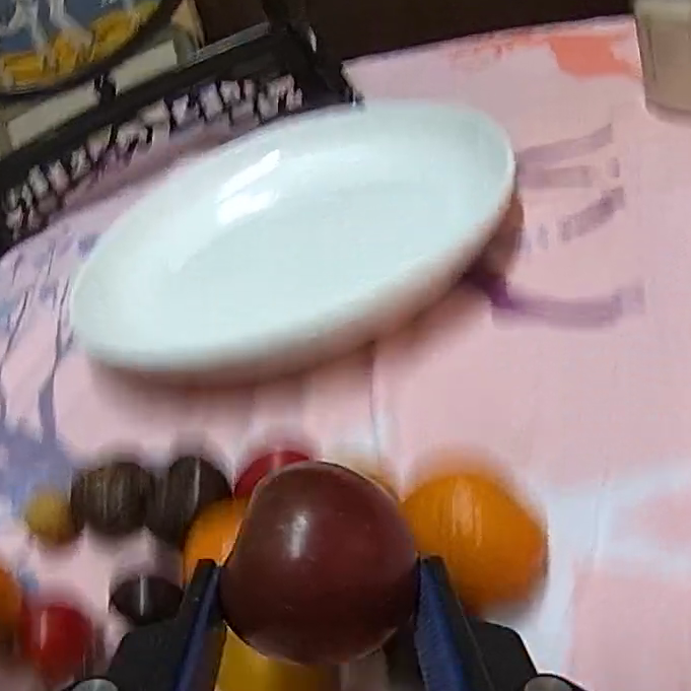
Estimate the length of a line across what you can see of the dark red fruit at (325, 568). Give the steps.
Physical span ≈ 3.8 cm
Edge pixels: (289, 663), (362, 474)
Span in pixels = √((362 − 289)² + (663 − 474)²) = 203 px
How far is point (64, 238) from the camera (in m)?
0.490
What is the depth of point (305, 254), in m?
0.332
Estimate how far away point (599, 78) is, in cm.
39.7
